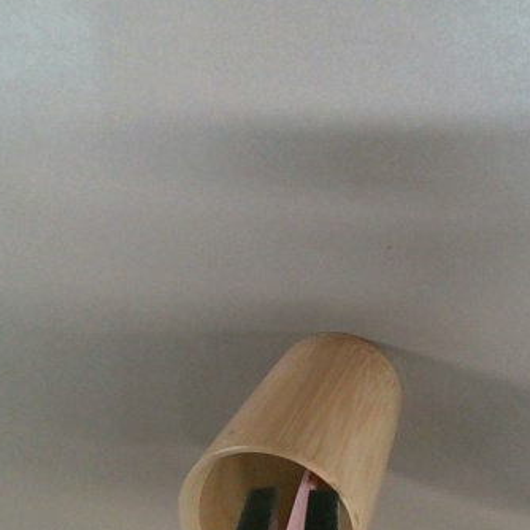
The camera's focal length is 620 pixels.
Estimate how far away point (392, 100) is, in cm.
31.1
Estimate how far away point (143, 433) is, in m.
0.421
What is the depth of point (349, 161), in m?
0.327
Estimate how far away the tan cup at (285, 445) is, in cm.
30.1
